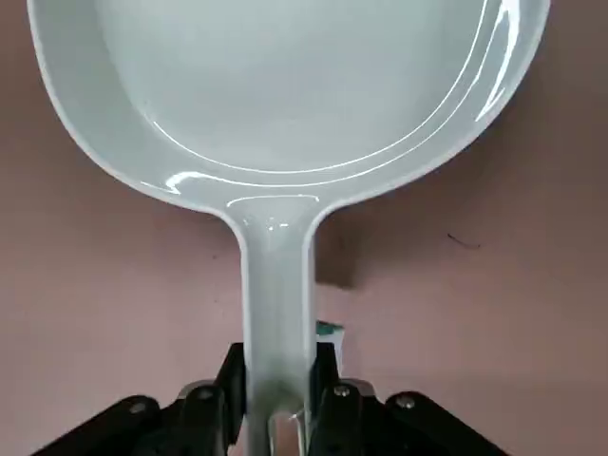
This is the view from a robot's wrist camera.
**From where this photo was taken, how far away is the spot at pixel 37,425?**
Depth: 31.4 centimeters.

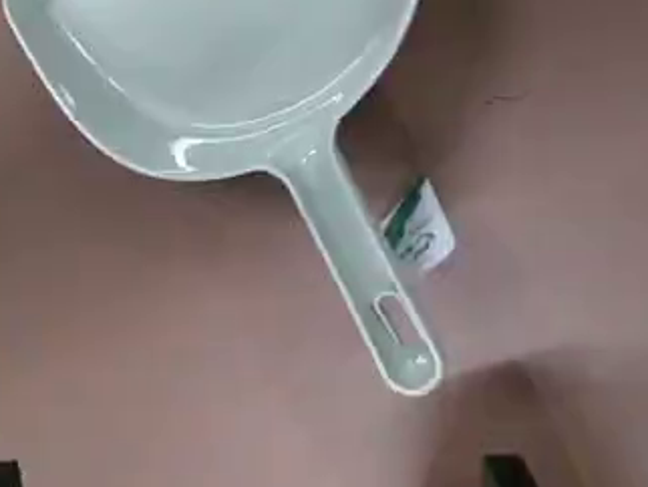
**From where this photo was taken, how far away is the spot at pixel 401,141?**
Depth: 41.8 centimeters.

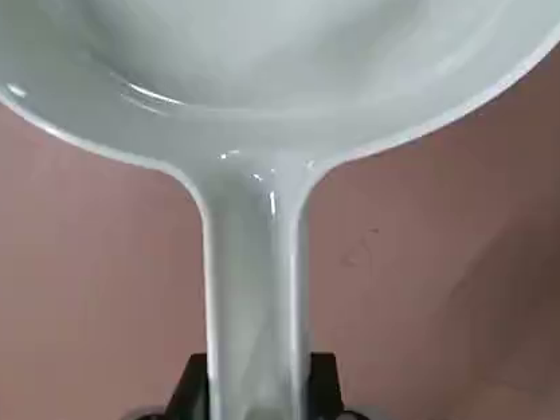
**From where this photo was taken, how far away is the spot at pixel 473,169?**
Depth: 31.8 centimeters.

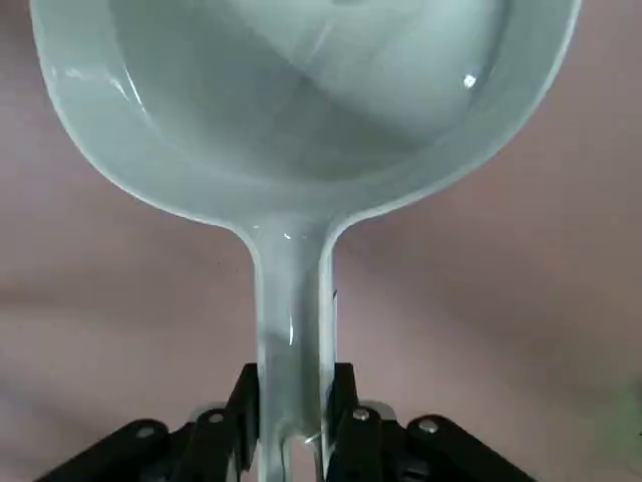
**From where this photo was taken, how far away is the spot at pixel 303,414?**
Depth: 14.3 centimeters.

